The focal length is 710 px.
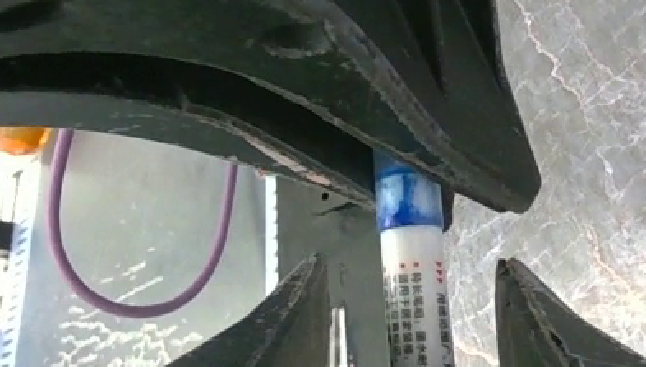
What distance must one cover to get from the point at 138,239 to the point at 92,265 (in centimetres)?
6.6

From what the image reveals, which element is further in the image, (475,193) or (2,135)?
(2,135)

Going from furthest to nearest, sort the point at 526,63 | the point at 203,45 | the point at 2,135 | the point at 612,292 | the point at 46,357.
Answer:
the point at 2,135
the point at 46,357
the point at 526,63
the point at 612,292
the point at 203,45

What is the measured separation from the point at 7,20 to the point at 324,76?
1.63 inches

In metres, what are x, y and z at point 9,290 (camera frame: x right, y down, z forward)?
(-0.294, 0.102, 0.720)

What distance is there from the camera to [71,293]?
631 mm

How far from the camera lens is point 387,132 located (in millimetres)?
110

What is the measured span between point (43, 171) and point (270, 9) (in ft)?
2.35

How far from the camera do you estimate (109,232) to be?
24.30 inches

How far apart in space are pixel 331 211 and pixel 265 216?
0.06 m

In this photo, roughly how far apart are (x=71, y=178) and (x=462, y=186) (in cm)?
62.2

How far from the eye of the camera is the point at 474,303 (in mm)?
342

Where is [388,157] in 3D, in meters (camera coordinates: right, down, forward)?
(0.012, -0.005, 0.127)

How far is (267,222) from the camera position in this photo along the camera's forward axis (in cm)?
46.9

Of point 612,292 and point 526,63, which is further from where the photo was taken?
point 526,63

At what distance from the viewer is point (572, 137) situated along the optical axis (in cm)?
32.8

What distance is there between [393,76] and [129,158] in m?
0.56

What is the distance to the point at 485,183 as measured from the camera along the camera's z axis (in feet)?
0.42

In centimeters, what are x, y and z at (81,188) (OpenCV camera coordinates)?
(-21.4, 0.5, 67.6)

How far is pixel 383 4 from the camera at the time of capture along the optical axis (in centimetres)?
11.3

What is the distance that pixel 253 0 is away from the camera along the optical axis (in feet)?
0.24

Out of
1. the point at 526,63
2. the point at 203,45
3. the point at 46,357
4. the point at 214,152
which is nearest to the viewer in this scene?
the point at 203,45

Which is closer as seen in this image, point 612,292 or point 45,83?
point 45,83
